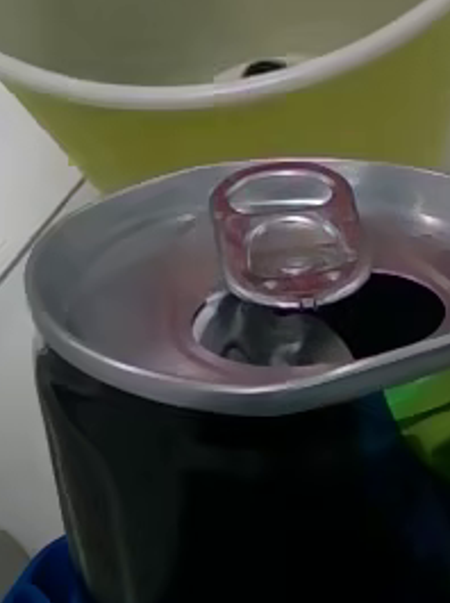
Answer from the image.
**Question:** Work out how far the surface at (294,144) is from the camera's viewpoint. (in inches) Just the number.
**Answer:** 9.9

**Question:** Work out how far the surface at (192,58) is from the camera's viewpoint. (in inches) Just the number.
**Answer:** 18.7

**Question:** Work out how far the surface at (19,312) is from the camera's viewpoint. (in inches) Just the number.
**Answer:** 18.7

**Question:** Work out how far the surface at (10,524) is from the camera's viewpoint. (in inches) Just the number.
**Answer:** 17.1

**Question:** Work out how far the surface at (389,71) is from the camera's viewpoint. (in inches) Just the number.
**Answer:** 9.2

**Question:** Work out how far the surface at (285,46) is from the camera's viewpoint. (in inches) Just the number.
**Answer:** 19.0

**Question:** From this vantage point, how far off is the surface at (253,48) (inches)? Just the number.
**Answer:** 19.2

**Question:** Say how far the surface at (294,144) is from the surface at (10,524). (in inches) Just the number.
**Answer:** 10.4

